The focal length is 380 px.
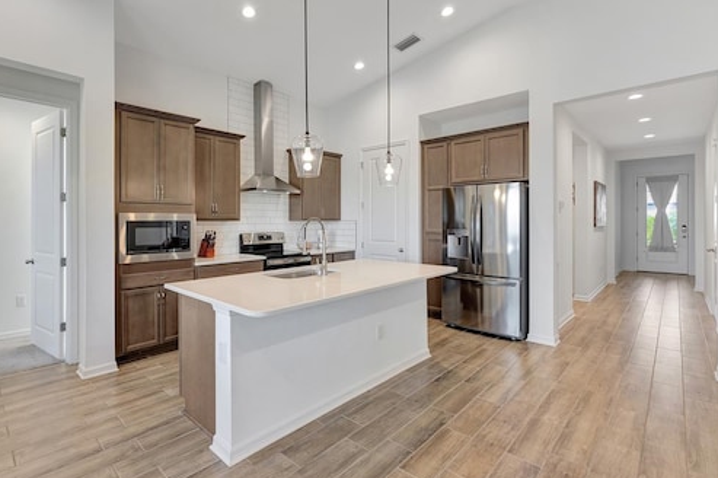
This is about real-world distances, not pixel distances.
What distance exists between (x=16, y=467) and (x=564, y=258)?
221 inches

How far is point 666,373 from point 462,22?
3.98 meters

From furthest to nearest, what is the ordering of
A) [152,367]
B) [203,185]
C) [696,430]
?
[203,185], [152,367], [696,430]

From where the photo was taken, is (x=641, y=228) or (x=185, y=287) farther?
(x=641, y=228)

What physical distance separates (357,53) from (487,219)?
2595mm

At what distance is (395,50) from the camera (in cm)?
479

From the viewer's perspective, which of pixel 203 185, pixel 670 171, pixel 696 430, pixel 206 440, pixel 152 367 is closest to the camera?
pixel 206 440

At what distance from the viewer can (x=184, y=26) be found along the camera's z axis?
355cm

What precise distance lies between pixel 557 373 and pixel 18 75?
512 centimetres

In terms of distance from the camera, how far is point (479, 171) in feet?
15.4

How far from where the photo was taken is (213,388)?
87.0 inches

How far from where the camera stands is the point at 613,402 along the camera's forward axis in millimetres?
2983

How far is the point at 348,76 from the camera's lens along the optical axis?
529cm

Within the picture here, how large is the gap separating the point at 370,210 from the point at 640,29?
3.52 metres

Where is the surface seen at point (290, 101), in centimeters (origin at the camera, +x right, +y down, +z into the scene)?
(-105, -207, 547)

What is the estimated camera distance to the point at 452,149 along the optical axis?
4.92 meters

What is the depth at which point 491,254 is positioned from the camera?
4.46 meters

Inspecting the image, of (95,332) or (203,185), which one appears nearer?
(95,332)

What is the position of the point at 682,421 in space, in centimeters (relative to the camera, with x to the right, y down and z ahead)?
(207, 118, 275)

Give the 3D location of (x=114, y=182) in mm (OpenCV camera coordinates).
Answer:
(-2186, -501, 3098)

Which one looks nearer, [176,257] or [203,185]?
[176,257]

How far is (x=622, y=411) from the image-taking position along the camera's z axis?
286cm

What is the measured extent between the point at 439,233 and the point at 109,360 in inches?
155
